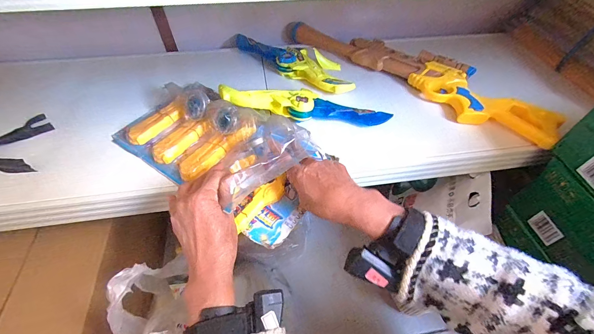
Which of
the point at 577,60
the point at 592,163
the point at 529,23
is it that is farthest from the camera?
the point at 529,23

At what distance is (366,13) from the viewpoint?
0.73m

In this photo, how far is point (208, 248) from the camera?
11.36 inches

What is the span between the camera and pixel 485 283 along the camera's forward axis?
10.36 inches

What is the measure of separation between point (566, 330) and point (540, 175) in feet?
1.06

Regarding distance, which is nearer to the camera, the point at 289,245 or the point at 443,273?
the point at 443,273

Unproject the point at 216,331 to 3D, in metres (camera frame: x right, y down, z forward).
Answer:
(-0.072, 0.148, 0.253)

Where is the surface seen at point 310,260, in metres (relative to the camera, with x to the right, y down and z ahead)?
(0.033, 0.227, 0.682)

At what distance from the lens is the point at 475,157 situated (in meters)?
0.48

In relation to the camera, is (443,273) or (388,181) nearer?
(443,273)

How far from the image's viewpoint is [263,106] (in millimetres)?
487

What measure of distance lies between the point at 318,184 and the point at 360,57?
0.39 metres

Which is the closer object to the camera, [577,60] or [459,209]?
[459,209]

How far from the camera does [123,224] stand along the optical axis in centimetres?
49.5

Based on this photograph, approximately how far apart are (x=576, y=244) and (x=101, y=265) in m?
0.74

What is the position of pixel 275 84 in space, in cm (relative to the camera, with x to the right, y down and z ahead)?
(-4.4, -16.9, 57.5)

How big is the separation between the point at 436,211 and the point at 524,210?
142 mm

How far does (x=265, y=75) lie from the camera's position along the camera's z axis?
593 millimetres

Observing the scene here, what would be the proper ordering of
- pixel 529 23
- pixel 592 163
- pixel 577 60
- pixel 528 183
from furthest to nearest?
pixel 529 23, pixel 577 60, pixel 528 183, pixel 592 163

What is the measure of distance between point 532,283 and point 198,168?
0.40 metres

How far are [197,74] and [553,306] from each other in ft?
2.13

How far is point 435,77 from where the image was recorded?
1.757 feet

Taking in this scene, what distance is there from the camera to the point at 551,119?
470mm
